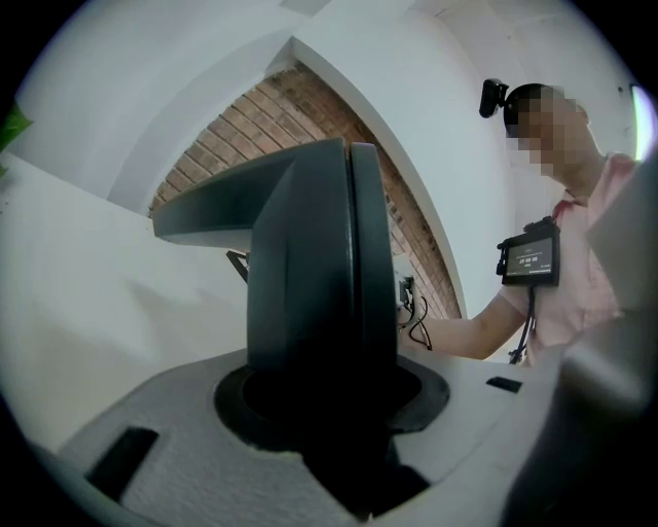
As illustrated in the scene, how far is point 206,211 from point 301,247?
90 millimetres

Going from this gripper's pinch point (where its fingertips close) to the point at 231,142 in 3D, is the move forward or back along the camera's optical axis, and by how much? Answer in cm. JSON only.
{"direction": "forward", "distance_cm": 29.9}

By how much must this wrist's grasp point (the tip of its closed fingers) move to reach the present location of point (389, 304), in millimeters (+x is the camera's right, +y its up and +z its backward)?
(18, 35, 46)

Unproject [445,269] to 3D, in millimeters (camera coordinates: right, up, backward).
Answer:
(905, -62, -1037)

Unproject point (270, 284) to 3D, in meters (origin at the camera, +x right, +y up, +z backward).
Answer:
(-0.028, -0.011, -0.072)

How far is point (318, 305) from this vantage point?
0.218 feet

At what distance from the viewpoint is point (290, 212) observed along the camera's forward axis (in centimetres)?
7.6

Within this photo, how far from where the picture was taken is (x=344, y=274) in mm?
67

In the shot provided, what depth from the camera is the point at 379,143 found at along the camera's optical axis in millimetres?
589

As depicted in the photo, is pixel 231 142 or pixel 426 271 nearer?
pixel 231 142

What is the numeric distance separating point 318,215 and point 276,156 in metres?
0.055

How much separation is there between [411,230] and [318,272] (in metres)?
0.879

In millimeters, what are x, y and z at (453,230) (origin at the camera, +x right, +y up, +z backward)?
(693, 174, -716)

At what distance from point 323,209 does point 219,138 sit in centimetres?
63.8

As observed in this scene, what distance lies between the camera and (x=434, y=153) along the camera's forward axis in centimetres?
52.9

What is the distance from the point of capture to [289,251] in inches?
2.86

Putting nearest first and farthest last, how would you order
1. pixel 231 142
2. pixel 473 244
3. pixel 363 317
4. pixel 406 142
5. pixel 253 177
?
pixel 363 317 < pixel 253 177 < pixel 231 142 < pixel 406 142 < pixel 473 244

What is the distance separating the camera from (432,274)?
0.986 meters

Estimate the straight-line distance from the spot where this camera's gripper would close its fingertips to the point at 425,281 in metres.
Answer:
1.094

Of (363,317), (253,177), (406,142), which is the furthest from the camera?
(406,142)

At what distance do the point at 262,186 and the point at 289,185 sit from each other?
2.0 cm

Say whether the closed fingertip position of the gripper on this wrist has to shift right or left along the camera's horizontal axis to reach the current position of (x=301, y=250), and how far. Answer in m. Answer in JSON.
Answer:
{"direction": "left", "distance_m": 0.021}

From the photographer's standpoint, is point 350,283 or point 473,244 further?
point 473,244

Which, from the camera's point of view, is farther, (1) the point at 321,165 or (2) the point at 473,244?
(2) the point at 473,244

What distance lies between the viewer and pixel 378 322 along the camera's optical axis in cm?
6.3

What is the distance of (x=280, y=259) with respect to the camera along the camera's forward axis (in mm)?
73

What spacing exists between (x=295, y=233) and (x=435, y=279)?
4.118 ft
